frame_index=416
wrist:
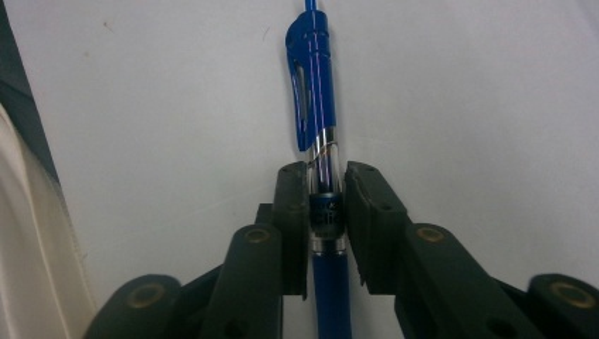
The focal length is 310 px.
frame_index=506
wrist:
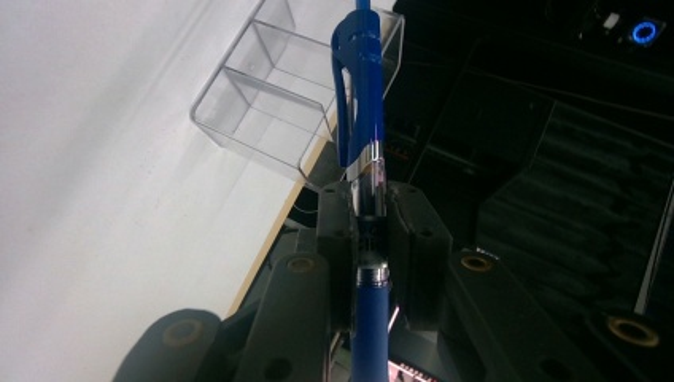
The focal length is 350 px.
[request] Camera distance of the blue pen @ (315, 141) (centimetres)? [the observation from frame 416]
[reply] The camera's distance to the blue pen @ (315, 141) comes out to 9.0 cm.
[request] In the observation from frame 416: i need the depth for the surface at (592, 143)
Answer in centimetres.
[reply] The surface at (592, 143) is at a depth of 10.5 cm.
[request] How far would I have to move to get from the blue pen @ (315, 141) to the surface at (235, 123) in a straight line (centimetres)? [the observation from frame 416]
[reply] The segment joining the blue pen @ (315, 141) and the surface at (235, 123) has a length of 4.0 cm.
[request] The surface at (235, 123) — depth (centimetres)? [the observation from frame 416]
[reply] From the lens, the surface at (235, 123) is about 11.6 cm away.
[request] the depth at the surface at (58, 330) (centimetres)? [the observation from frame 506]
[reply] The surface at (58, 330) lies at roughly 20.6 cm from the camera.
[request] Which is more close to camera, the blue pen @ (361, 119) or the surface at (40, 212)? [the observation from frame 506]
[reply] Between the surface at (40, 212) and the blue pen @ (361, 119), the nearer to the camera turns out to be the blue pen @ (361, 119).
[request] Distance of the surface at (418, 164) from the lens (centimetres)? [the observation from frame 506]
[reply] The camera's distance to the surface at (418, 164) comes out to 217.2 cm.
